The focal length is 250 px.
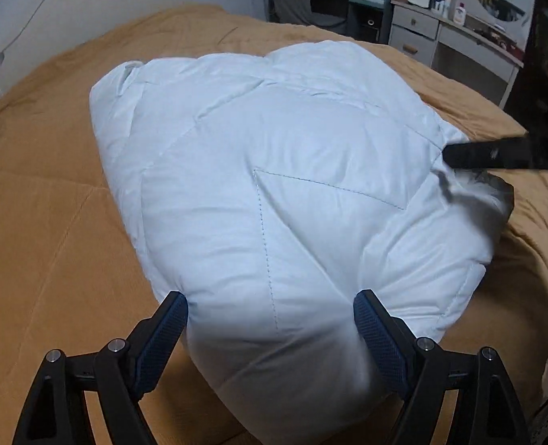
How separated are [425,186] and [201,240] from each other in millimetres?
152

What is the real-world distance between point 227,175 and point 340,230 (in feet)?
0.227

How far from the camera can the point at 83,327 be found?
0.576ft

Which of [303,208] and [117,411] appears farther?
[303,208]

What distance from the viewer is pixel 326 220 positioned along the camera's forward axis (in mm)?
127

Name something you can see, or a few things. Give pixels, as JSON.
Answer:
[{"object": "bed", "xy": [34, 238]}]

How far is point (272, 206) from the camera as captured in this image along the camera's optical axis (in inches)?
5.09

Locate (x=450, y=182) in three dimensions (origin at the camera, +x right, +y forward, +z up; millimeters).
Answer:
(136, 154, 31)

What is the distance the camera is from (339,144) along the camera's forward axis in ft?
0.476

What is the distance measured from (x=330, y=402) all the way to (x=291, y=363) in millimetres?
29

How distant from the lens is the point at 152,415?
5.25 inches

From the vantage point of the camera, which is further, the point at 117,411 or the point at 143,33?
the point at 143,33

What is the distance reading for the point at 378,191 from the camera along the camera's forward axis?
5.39 inches

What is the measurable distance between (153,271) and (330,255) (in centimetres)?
10.0

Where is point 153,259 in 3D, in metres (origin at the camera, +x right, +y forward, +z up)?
(-0.070, 0.131, -0.021)

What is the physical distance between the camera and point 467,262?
0.126m

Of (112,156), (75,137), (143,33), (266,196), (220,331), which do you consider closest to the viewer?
(220,331)

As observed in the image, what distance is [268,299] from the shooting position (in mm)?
107
